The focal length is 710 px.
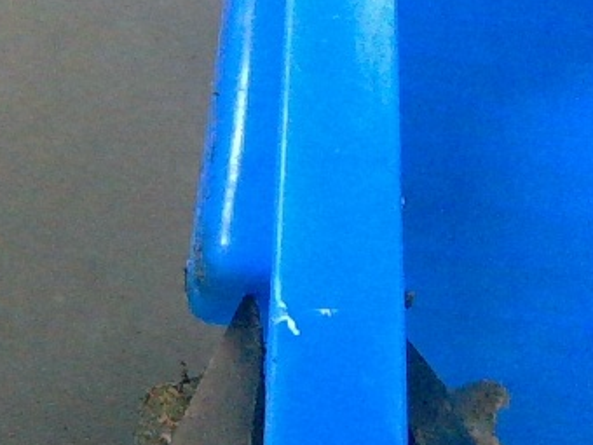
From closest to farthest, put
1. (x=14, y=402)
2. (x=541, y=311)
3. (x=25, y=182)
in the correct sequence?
(x=541, y=311) → (x=14, y=402) → (x=25, y=182)

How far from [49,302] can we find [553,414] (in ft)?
0.889

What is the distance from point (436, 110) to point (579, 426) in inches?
4.76

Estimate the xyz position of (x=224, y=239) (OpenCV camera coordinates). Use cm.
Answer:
(-0.9, 0.2, 8.5)

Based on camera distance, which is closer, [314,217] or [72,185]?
[314,217]

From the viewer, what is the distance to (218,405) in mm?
72

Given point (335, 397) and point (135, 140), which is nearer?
point (335, 397)

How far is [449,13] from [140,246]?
0.773 ft

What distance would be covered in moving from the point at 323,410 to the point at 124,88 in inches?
19.58

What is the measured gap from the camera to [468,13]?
0.953ft

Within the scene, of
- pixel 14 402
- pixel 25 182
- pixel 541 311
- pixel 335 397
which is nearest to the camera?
pixel 335 397

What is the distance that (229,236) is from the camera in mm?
85

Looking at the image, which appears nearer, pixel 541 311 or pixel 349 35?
pixel 349 35

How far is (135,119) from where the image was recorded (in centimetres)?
51.3

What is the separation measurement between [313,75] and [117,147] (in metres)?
0.422

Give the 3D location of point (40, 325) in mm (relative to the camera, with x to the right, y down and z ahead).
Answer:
(-141, 57, 385)

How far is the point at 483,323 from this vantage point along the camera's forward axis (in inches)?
9.90

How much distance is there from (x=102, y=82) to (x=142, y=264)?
18.8cm

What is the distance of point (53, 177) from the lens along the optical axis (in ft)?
1.506

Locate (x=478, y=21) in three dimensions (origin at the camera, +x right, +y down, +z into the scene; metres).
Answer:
(0.075, -0.083, 0.290)

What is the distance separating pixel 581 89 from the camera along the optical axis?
11.39 inches

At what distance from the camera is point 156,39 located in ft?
1.932

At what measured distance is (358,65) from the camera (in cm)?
8.9
